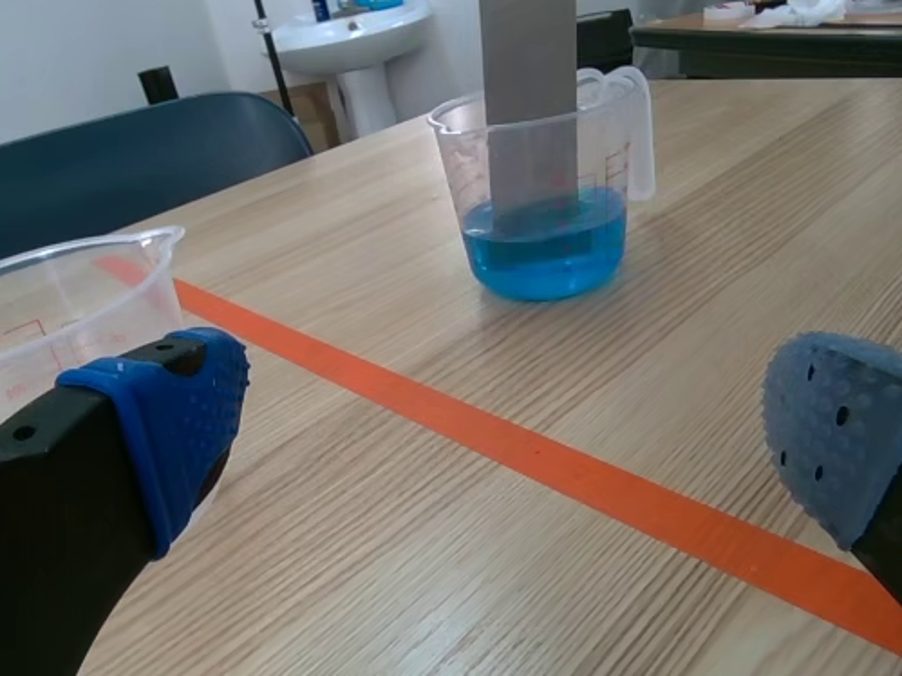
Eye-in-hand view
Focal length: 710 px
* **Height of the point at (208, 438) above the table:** 4 inches
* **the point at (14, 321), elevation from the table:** 3 inches
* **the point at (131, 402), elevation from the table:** 4 inches
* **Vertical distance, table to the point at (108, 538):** 4 inches
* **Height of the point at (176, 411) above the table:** 4 inches
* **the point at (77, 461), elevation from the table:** 4 inches
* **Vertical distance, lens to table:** 6 inches
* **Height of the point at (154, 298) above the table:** 3 inches
